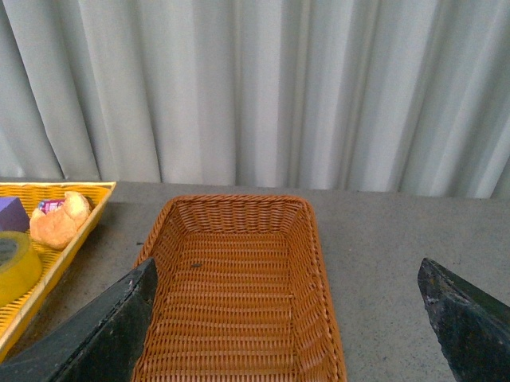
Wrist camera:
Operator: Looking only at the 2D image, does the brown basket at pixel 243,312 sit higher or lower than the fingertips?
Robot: Lower
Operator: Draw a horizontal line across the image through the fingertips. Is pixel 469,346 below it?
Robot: Yes
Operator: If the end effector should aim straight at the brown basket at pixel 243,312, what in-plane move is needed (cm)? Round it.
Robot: Left 2 centimetres and down 26 centimetres
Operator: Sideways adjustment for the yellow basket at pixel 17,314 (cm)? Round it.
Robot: Left 27 centimetres
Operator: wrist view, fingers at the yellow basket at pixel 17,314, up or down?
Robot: Down
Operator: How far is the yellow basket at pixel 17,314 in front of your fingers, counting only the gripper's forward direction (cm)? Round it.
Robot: Around 15 centimetres
